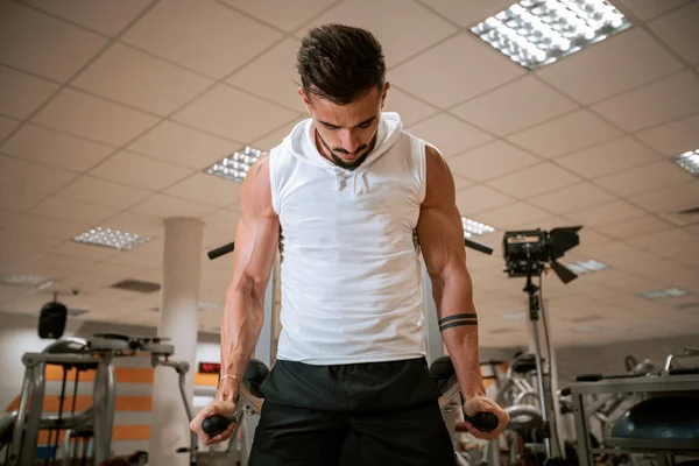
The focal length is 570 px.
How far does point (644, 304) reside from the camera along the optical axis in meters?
10.8

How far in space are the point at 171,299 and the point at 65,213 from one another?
143 centimetres

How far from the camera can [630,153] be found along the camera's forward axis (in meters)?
4.78

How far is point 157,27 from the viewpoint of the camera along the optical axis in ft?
10.3

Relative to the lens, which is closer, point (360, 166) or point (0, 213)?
point (360, 166)

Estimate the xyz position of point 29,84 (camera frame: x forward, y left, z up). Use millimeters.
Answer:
(3637, 2045, 950)

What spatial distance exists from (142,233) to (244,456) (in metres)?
4.87

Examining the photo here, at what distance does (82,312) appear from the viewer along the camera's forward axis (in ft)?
37.5

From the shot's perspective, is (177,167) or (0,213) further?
(0,213)

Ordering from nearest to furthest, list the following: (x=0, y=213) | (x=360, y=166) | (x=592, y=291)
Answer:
(x=360, y=166)
(x=0, y=213)
(x=592, y=291)

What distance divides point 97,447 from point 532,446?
3.19 metres

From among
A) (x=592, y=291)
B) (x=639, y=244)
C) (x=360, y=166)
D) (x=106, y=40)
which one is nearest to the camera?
(x=360, y=166)

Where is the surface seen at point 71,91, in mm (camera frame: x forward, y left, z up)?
(3734, 1825, 930)

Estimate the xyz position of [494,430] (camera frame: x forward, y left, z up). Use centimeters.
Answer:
(119, -30, -41)

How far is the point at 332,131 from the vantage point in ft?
4.10

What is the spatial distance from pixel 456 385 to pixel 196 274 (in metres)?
5.15

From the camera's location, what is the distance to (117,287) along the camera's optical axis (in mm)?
9195

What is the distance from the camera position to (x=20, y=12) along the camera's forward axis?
299cm

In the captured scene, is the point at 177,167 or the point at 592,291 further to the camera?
the point at 592,291

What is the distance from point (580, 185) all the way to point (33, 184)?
5.12 metres

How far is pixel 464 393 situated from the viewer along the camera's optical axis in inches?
50.6

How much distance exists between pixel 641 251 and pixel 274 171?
23.8 ft

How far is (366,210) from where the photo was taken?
4.13ft
